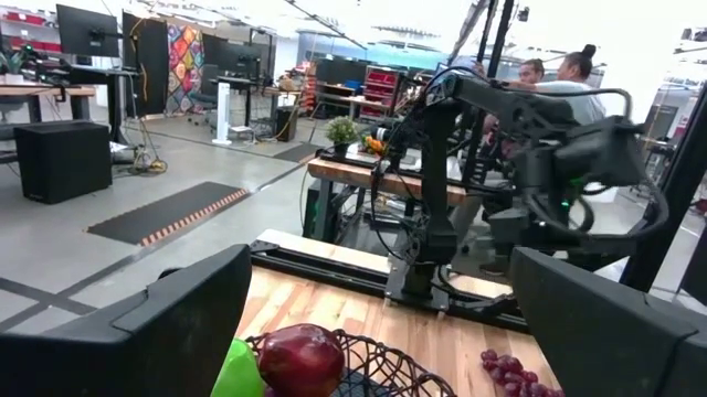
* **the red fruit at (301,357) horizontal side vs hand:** Left
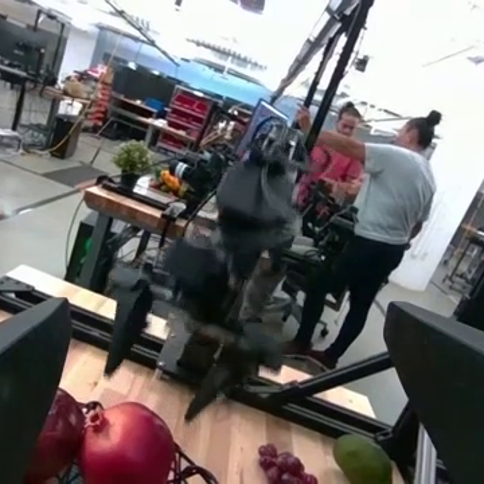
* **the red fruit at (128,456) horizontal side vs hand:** Left
